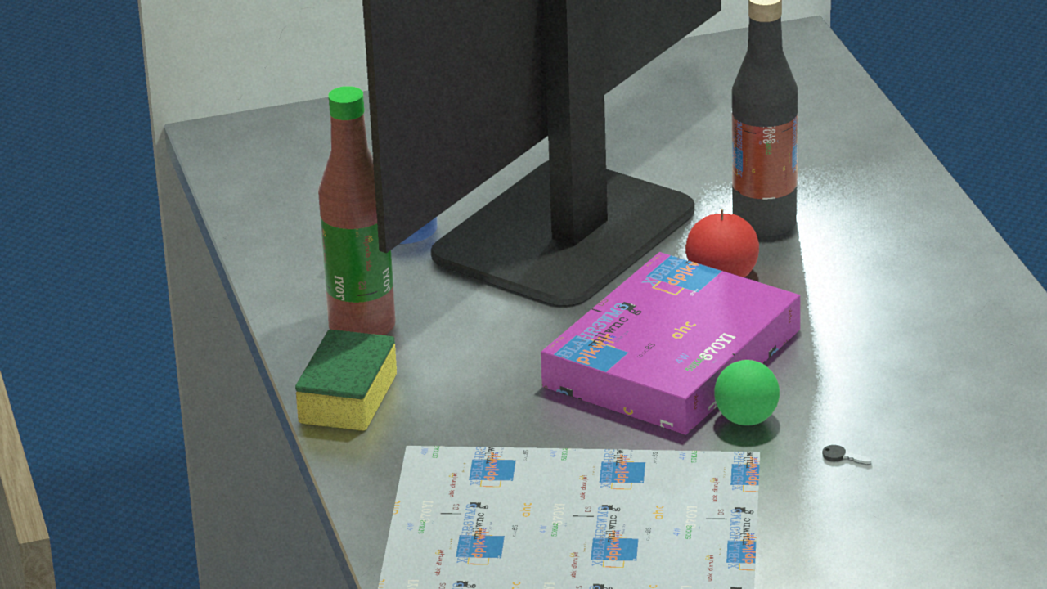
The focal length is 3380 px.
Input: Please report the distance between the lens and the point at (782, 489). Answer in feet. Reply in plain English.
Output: The camera is 9.1 ft from the point at (782, 489).
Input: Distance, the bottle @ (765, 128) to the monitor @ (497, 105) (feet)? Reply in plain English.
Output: Best guess: 0.8 ft.
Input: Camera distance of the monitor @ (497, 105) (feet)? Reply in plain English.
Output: That's 9.7 ft.
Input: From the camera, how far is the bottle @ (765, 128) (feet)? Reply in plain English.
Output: Somewhere near 10.0 ft.
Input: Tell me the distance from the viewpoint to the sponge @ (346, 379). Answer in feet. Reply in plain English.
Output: Looks like 9.4 ft.
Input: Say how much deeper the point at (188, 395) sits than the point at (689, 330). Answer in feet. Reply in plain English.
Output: Roughly 2.0 ft farther from the camera.
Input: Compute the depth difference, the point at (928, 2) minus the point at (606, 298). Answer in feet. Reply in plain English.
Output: Just about 7.1 ft.
